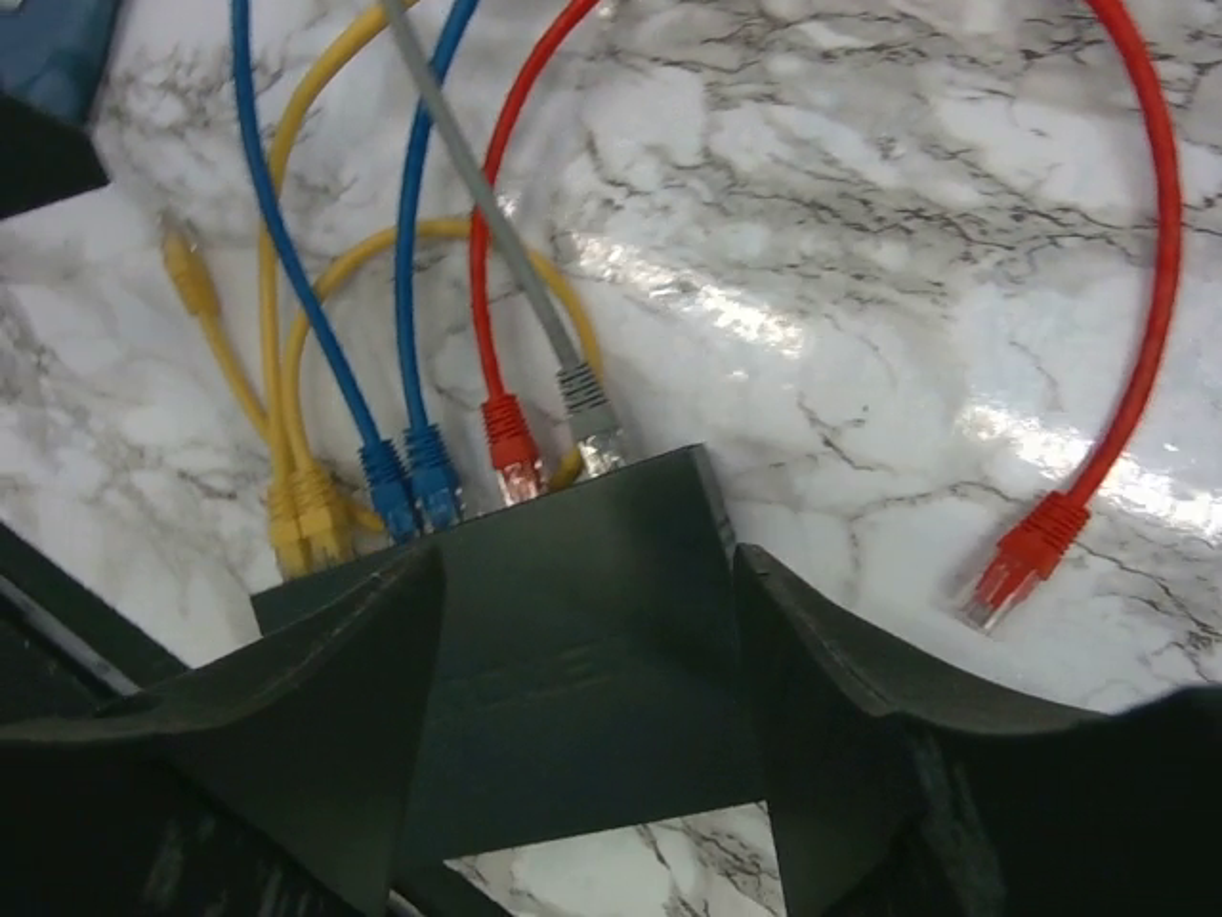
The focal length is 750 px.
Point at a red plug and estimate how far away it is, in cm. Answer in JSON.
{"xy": [1028, 554], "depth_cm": 19.5}
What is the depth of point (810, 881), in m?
0.09
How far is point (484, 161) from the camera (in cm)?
23.5
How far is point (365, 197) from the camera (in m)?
0.27
